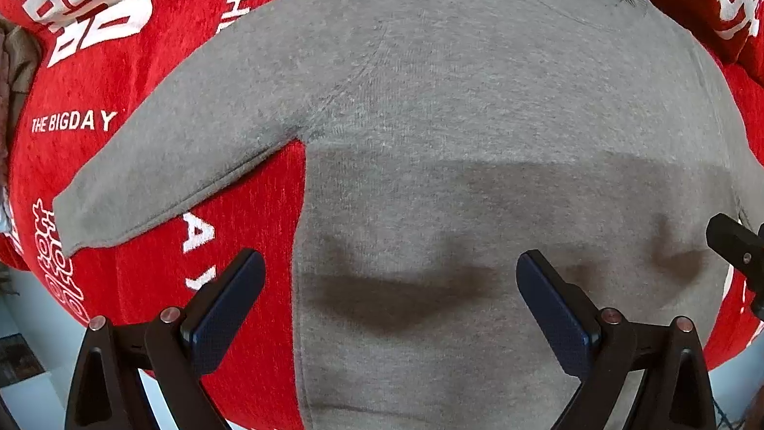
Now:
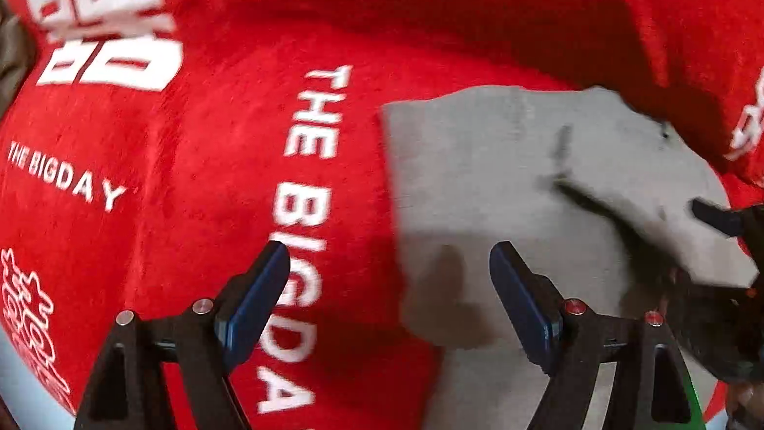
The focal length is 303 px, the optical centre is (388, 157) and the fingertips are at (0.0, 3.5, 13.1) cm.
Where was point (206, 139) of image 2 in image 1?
[166, 54]
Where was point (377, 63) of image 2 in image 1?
out of view
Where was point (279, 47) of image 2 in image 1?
out of view
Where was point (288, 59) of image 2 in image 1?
out of view
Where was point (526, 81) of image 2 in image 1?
out of view
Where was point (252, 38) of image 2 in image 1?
out of view
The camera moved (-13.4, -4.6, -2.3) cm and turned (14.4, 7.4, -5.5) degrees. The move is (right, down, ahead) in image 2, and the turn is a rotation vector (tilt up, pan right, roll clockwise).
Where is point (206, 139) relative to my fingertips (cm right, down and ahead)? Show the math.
Same point in image 1: (166, 54)
Lens distortion: too large to triangulate
Depth by eye ≈ 23.3 cm
Right of the camera ≈ -16.1 cm
Down from the camera ≈ -1.7 cm
From the fingertips = (right, down, depth) - fingertips = (-16.1, -1.7, 23.3) - (0.0, 3.5, 13.1) = (-16.1, -5.2, 10.2) cm
Between the fingers? no
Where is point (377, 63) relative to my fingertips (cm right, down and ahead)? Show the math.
Same point in image 1: out of view, so can't triangulate
Depth by eye ≈ 26.8 cm
Right of the camera ≈ -1.0 cm
Down from the camera ≈ -8.6 cm
From the fingertips = (right, down, depth) - fingertips = (-1.0, -8.6, 26.8) - (0.0, 3.5, 13.1) = (-1.0, -12.1, 13.7) cm
Between the fingers? no
